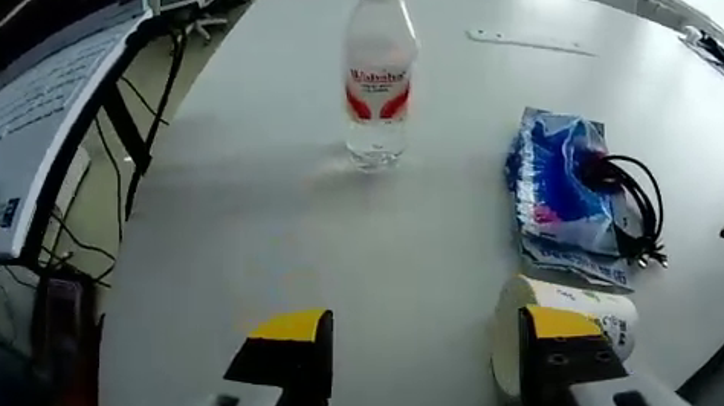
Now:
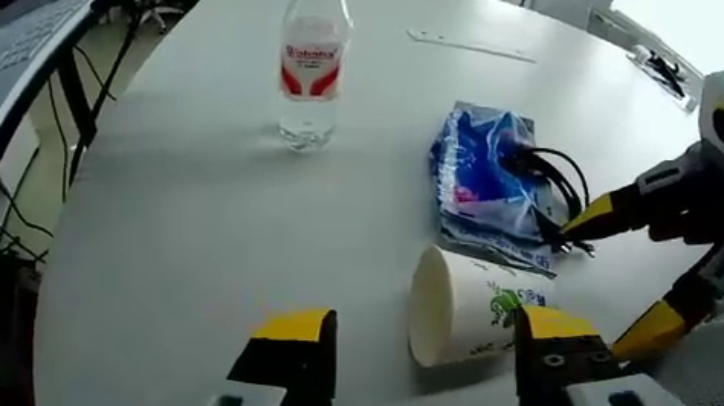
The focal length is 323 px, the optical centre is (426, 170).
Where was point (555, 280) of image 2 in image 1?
[633, 297]
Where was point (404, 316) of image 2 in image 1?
[486, 343]
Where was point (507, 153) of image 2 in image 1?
[582, 162]
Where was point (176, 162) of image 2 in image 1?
[239, 191]
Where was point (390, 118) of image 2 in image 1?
[459, 129]
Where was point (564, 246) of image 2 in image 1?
[640, 260]
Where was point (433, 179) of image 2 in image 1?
[510, 196]
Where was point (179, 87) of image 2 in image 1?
[233, 109]
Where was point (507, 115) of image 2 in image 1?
[580, 122]
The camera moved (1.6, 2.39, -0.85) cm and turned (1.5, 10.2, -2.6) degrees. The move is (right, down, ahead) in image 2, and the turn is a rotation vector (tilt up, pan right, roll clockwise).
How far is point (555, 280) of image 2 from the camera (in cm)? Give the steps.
In image 1: (633, 297)
Lens distortion: too large to triangulate
Depth ~ 25.8 cm
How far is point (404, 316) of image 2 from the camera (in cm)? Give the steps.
In image 1: (486, 343)
Lens distortion: too large to triangulate
Depth ~ 20.2 cm
